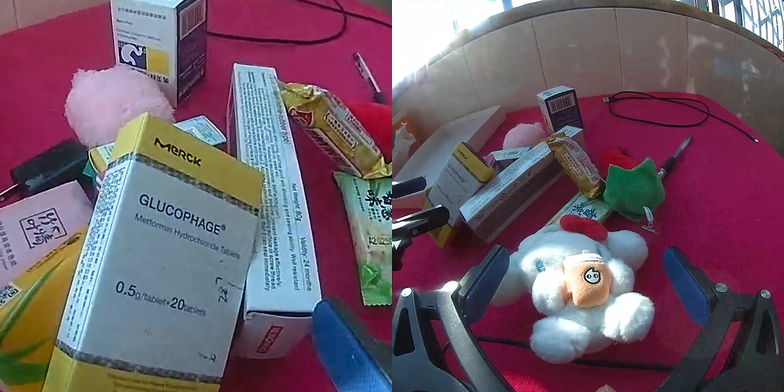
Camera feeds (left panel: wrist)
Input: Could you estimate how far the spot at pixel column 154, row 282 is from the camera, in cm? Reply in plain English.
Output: The distance from the camera to the spot at pixel column 154, row 282 is 11.9 cm.
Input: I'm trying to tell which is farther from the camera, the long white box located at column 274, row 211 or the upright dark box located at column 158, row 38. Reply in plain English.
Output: Comparing the upright dark box located at column 158, row 38 and the long white box located at column 274, row 211, the more distant object is the upright dark box.
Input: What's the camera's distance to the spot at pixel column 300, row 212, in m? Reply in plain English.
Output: In camera coordinates, the spot at pixel column 300, row 212 has a depth of 0.164 m.
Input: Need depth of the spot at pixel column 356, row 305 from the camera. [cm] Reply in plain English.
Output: Along the camera's viewing axis, the spot at pixel column 356, row 305 is 18.2 cm out.
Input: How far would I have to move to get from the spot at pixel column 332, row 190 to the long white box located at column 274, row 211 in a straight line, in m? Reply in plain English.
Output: Measured in 3D, the distance from the spot at pixel column 332, row 190 to the long white box located at column 274, row 211 is 0.089 m.
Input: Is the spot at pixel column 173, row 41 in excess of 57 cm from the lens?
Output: no
